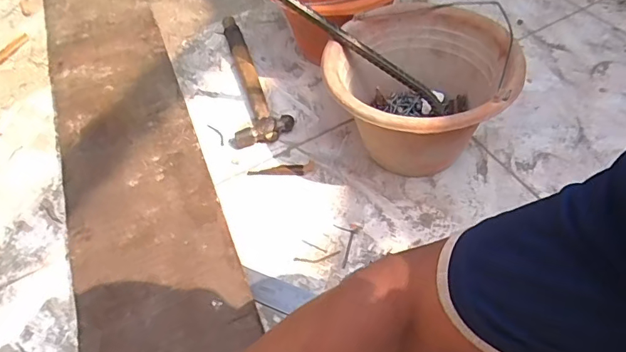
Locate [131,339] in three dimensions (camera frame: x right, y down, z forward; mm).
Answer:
(-197, 177, 515)

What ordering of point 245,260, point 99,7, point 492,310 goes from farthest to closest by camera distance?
point 99,7 → point 245,260 → point 492,310

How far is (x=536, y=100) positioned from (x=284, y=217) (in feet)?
1.485

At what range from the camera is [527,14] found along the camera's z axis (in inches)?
34.46

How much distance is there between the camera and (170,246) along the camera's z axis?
579 mm

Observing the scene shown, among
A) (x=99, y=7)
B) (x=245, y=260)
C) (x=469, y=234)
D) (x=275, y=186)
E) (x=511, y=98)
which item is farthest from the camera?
(x=99, y=7)

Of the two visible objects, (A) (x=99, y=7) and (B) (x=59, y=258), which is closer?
(B) (x=59, y=258)

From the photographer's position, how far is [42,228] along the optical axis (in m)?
0.689

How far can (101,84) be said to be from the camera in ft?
2.523

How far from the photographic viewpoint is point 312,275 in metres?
0.605

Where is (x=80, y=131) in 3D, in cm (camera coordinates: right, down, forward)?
(-34.8, -6.6, 70.9)

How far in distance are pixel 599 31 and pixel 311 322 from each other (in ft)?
2.665

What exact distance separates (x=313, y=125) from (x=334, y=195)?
5.79 inches

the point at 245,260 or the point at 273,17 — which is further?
the point at 273,17

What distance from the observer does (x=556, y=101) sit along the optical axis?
2.422 ft

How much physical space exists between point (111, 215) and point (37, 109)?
0.384 m

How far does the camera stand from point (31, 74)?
0.928 meters

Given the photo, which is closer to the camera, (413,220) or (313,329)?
(313,329)

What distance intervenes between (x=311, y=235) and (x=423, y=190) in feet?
0.574

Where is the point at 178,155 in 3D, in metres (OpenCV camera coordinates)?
(-0.191, -0.030, 0.671)

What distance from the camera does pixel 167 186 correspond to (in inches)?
25.02

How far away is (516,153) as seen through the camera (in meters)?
0.690

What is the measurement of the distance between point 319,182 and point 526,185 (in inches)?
11.78
